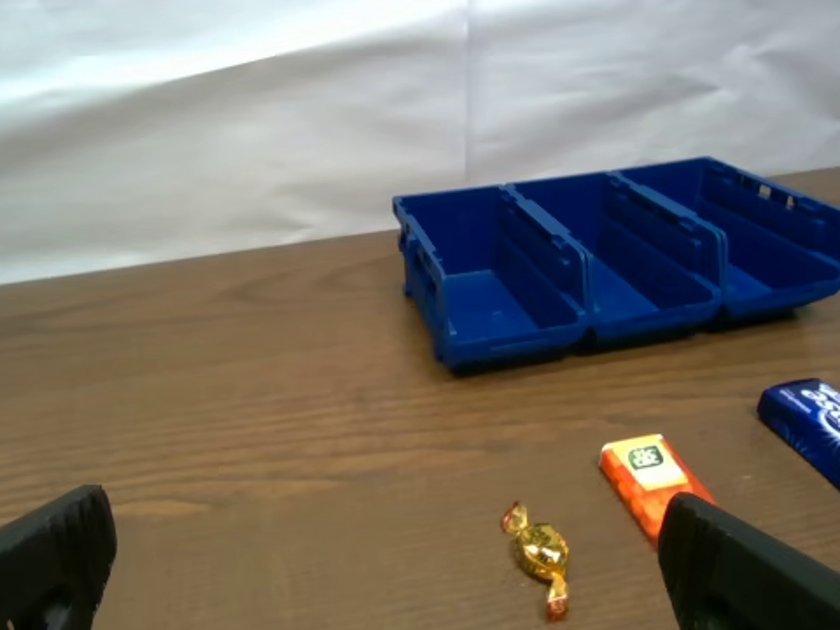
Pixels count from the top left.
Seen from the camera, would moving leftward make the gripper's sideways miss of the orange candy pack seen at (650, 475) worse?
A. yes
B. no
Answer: A
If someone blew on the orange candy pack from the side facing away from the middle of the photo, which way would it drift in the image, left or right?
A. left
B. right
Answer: A
